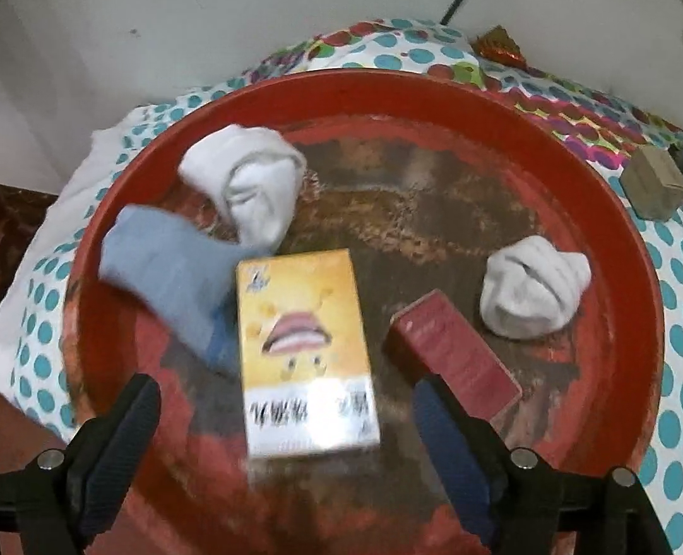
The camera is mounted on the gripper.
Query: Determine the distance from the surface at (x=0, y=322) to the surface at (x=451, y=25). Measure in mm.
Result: about 641 millimetres
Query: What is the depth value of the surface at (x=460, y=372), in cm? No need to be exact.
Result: about 15 centimetres
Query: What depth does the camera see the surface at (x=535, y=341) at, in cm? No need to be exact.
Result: about 19 centimetres
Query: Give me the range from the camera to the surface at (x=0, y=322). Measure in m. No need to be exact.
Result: about 0.33 metres
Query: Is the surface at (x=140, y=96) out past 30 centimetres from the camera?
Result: yes
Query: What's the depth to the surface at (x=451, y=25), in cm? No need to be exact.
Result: about 37 centimetres
